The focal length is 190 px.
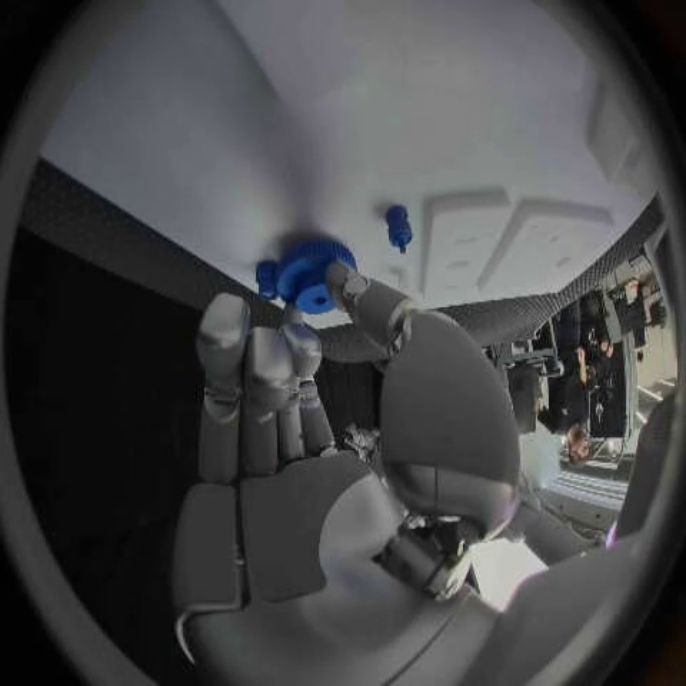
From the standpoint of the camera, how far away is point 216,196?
82 mm

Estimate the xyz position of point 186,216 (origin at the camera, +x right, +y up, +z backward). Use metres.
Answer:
(-0.093, 0.062, -0.088)

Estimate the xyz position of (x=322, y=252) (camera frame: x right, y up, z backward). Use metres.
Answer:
(-0.009, 0.045, -0.116)

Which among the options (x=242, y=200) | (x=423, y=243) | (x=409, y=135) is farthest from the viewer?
(x=423, y=243)

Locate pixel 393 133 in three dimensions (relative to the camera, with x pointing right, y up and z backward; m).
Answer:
(0.023, 0.070, -0.061)

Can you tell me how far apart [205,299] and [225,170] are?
0.164 metres

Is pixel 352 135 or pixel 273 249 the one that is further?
pixel 273 249

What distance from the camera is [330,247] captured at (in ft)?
0.385

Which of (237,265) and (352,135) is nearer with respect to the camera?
(352,135)

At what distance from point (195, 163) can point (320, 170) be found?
6.2 centimetres

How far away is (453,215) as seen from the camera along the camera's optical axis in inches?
3.54

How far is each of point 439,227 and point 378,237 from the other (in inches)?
1.64

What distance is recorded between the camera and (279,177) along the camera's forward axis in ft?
0.262

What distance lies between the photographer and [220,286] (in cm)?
17.4

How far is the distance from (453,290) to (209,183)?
0.226 metres

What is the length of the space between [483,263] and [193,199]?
0.701 feet

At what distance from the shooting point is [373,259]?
5.81 inches

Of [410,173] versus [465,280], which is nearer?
[410,173]

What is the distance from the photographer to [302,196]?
0.303ft

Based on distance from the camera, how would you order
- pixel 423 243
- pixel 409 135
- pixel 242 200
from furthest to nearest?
1. pixel 423 243
2. pixel 242 200
3. pixel 409 135

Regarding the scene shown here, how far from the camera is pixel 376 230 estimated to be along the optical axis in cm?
11.8

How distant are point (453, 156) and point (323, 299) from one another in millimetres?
112

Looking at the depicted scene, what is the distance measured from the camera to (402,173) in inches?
3.11
